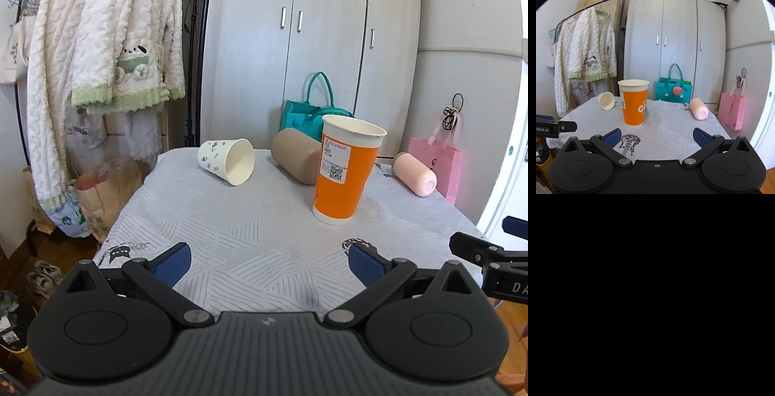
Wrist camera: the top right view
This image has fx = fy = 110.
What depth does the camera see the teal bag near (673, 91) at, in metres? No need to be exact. Close to 0.84 m.
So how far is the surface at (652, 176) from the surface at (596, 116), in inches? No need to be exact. Looks like 15 in.
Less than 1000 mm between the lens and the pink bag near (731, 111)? yes
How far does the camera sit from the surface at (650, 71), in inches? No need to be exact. 39 in, roughly.
